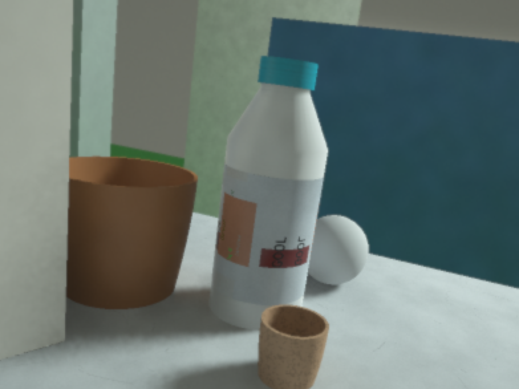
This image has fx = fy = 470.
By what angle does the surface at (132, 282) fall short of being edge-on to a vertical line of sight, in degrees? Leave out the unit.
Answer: 9
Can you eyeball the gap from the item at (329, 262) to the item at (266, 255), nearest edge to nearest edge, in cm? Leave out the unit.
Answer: 2.1
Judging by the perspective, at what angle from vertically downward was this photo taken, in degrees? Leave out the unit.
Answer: 77
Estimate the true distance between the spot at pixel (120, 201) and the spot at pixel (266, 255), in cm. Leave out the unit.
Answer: 7.7
